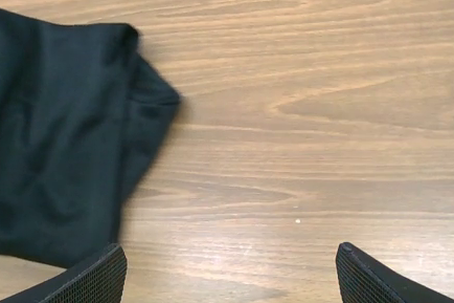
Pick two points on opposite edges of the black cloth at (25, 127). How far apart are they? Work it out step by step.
Physical size ≈ 21.2 cm
Opposite edges: (1, 252), (46, 22)
Size in pixels = √((46 - 1)² + (252 - 22)²) = 234 px
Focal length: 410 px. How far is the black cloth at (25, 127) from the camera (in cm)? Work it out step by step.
Depth = focal length · physical size / size in pixels = 410 · 21.2 / 234 = 37.1 cm
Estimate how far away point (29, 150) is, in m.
0.356
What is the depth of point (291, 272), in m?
0.302
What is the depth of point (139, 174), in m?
0.341
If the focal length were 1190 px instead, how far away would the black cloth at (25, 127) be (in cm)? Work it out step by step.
Depth = focal length · physical size / size in pixels = 1190 · 21.2 / 234 = 107.8 cm
